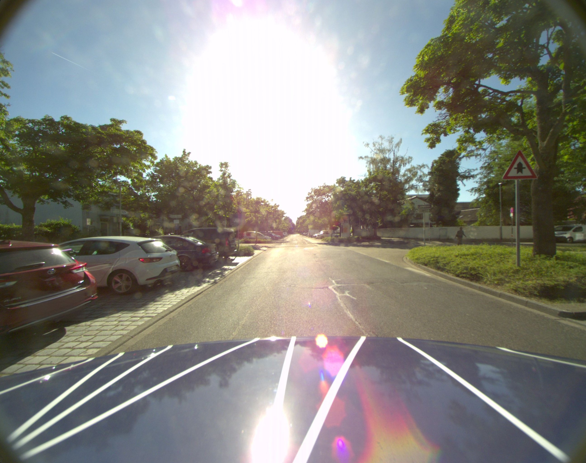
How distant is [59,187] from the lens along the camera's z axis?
10.1 metres

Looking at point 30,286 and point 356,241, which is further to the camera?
point 356,241

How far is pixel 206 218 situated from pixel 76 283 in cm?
3021

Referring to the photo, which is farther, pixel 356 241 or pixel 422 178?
pixel 422 178

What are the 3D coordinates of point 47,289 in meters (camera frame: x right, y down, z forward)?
(-3.64, 0.81, 3.03)

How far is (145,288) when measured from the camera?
17.0 feet

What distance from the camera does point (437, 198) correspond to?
27.5m

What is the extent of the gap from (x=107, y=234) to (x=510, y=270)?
35481 mm

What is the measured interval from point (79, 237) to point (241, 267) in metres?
13.5

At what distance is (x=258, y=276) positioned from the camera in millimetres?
7860

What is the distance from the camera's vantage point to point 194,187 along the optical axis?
78.1 feet

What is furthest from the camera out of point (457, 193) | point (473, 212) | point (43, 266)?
point (473, 212)

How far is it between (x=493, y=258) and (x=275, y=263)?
8.57m

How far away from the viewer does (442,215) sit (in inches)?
1079

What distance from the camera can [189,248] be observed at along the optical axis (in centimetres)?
820

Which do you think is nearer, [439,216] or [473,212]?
[439,216]

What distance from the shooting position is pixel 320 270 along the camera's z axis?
8571mm

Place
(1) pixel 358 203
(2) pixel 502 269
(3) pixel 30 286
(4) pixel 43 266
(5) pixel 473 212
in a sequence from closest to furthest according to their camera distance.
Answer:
(3) pixel 30 286 → (4) pixel 43 266 → (2) pixel 502 269 → (1) pixel 358 203 → (5) pixel 473 212

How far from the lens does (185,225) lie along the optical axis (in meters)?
43.3

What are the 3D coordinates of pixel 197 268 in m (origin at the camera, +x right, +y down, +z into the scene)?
(-3.83, 1.36, 8.19)

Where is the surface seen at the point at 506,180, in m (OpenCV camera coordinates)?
(5.27, -1.32, 5.12)

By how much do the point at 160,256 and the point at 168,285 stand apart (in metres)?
1.40

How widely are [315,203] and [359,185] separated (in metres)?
6.30
